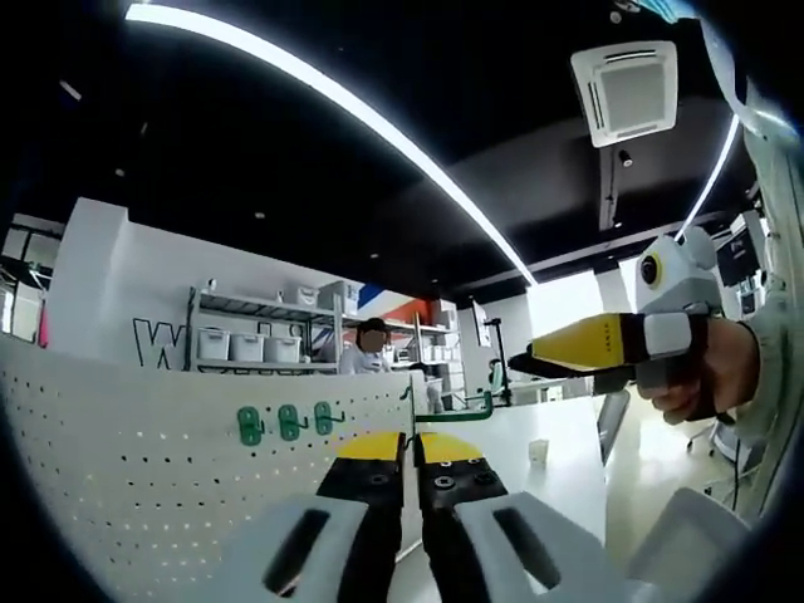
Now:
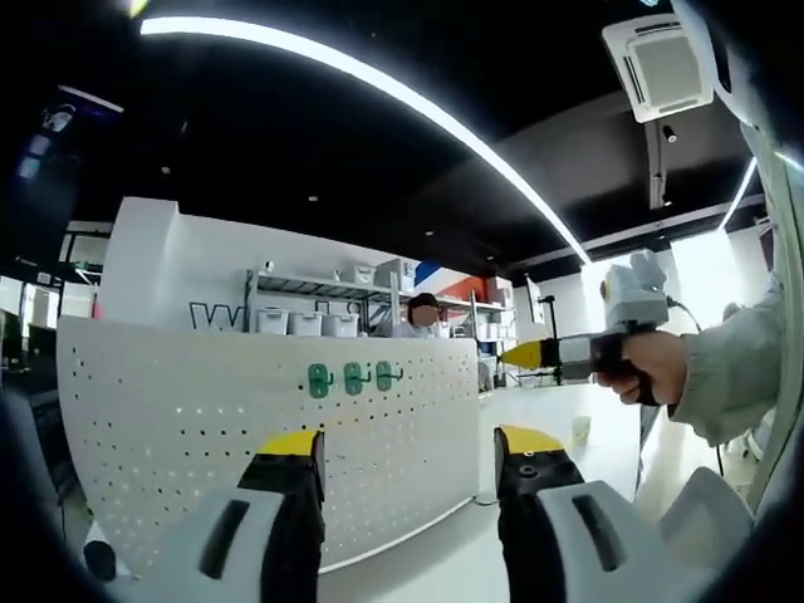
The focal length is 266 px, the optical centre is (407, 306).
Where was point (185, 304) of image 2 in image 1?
[128, 319]
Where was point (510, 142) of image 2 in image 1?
[463, 166]
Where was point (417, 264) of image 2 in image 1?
[361, 287]
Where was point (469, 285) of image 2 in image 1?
[413, 308]
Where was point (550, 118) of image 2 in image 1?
[505, 142]
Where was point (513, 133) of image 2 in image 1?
[466, 157]
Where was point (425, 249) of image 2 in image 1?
[369, 271]
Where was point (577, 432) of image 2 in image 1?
[534, 456]
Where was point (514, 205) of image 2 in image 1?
[462, 227]
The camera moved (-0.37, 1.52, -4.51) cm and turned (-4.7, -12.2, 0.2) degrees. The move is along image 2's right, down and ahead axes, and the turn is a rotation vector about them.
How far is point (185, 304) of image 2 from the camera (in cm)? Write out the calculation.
Same point in image 1: (128, 319)
Lens distortion: too large to triangulate
Estimated depth ≈ 195.5 cm
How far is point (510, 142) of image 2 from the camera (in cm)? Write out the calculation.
Same point in image 1: (463, 166)
Lens distortion: too large to triangulate
Estimated depth ≈ 213.9 cm
